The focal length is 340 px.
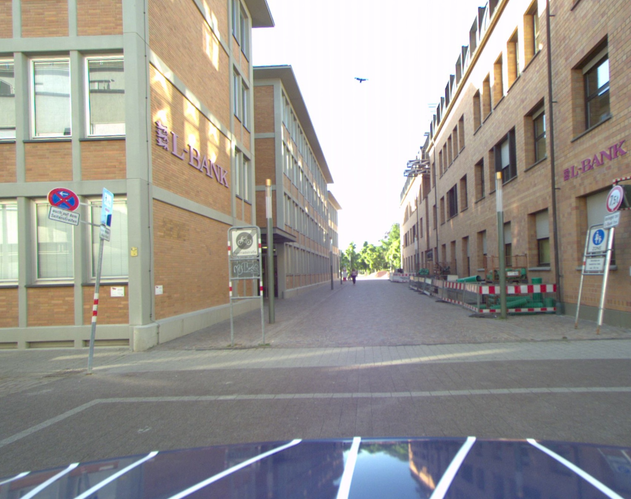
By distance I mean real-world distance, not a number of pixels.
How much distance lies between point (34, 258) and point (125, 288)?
233 cm

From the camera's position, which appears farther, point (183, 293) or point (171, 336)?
point (183, 293)

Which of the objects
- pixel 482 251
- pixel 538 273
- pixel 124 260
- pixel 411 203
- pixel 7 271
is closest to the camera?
pixel 124 260

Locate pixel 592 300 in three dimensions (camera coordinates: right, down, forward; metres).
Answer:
(7.58, 1.39, 8.26)

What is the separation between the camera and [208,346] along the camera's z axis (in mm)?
8182

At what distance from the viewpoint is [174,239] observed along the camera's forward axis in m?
9.53

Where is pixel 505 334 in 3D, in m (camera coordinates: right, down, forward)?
(4.84, 2.15, 7.90)

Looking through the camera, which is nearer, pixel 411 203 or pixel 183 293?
pixel 183 293

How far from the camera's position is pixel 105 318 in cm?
799

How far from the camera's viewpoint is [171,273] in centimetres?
927

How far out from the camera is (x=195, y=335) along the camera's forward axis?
9757 millimetres

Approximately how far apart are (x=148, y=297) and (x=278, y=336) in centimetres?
324

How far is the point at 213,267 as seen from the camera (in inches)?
458

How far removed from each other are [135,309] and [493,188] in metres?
15.5

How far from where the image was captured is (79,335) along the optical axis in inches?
315

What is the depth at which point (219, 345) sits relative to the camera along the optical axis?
8294 millimetres

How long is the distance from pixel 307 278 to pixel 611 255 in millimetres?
22537

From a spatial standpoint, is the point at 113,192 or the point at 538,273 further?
the point at 538,273

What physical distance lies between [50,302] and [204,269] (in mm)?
3730

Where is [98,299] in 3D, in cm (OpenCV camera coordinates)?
(-468, 113, 809)

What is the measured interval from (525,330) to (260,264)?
19.5 meters

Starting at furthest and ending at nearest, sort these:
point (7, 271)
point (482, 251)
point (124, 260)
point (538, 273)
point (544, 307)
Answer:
point (482, 251)
point (538, 273)
point (544, 307)
point (7, 271)
point (124, 260)

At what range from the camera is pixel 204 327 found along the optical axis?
10266mm
